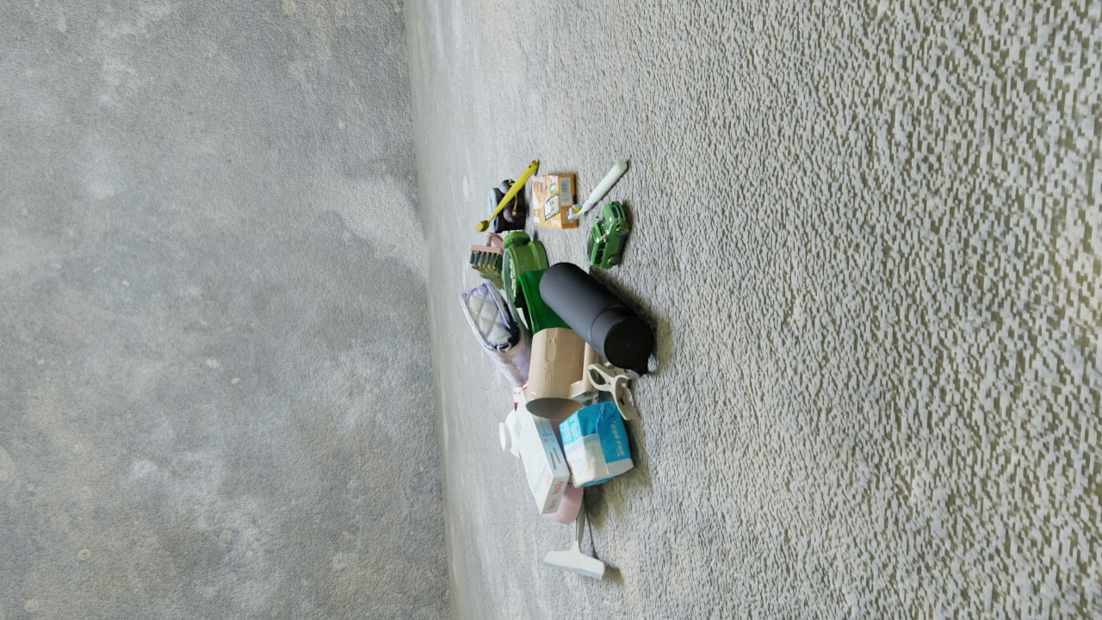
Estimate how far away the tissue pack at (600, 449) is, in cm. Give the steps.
Opposite edges: (586, 406), (605, 481)
Actual size across the line of sight ≈ 9.9 cm
Size in the image = sqrt((605 - 586)^2 + (481 - 406)^2) = 77 px
Focal length ≈ 790 px
Depth = focal length * actual size / size in the image = 790 * 9.9 / 77 = 101.6 cm
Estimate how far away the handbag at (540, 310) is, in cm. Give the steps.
Opposite edges: (525, 272), (548, 328)
Actual size across the line of sight ≈ 9.2 cm
Size in the image = sqrt((548 - 525)^2 + (328 - 272)^2) = 61 px
Depth = focal length * actual size / size in the image = 790 * 9.2 / 61 = 119.1 cm
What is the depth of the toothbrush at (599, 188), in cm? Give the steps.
Opposite edges: (627, 161), (570, 220)
Actual size across the line of sight ≈ 10.2 cm
Size in the image = sqrt((627 - 570)^2 + (220 - 161)^2) = 82 px
Depth = focal length * actual size / size in the image = 790 * 10.2 / 82 = 98.3 cm
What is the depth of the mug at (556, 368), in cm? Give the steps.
Opposite edges: (560, 327), (560, 420)
Actual size across the line of sight ≈ 12.5 cm
Size in the image = 420 - 327 = 93 px
Depth = focal length * actual size / size in the image = 790 * 12.5 / 93 = 106.2 cm
